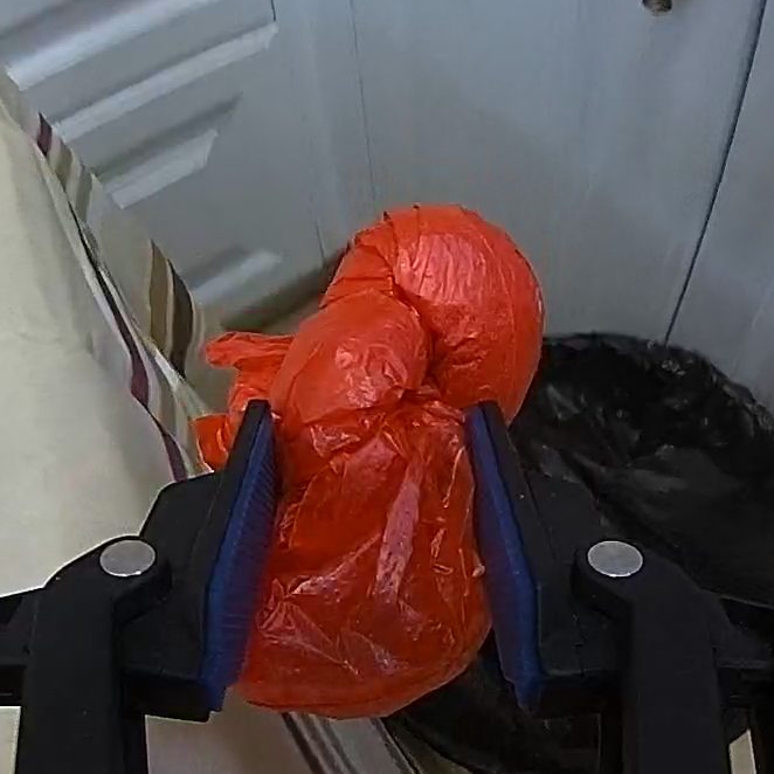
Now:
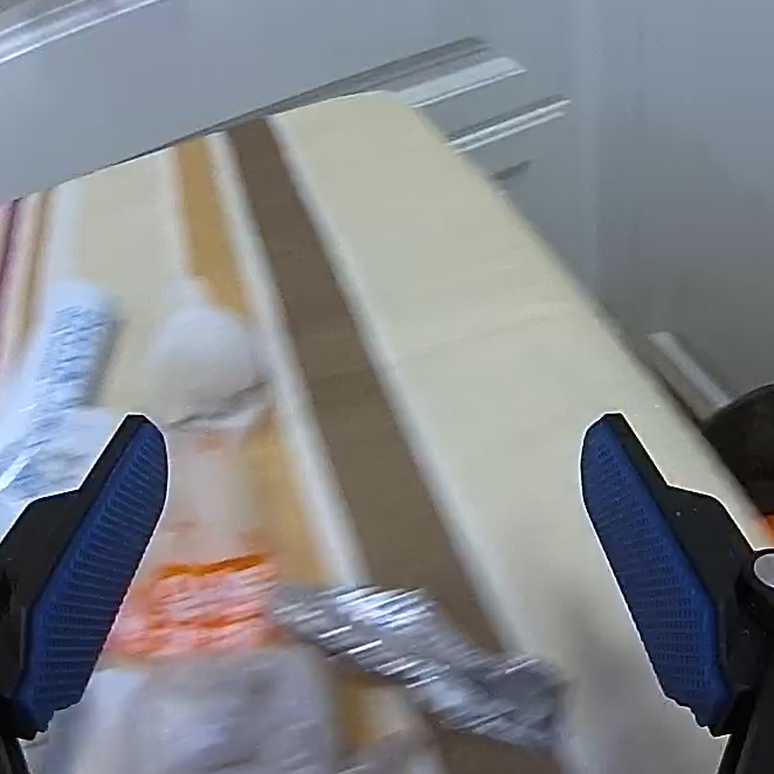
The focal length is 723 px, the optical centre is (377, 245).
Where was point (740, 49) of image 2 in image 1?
out of view
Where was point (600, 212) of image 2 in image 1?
[339, 146]
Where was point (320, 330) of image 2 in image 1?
out of view
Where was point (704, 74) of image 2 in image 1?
out of view
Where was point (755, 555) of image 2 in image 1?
on the gripper
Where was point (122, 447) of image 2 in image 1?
on the gripper
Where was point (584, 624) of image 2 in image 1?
out of view
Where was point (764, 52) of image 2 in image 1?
out of view
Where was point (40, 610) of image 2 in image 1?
on the gripper
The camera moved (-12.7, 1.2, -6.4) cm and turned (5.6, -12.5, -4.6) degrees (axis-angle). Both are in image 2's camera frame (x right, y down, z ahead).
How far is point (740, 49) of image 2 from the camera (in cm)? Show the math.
In image 1: out of view, so can't triangulate
Depth by eye ≈ 49.1 cm
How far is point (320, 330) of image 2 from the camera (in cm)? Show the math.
In image 1: out of view, so can't triangulate
Depth by eye ≈ 26.8 cm
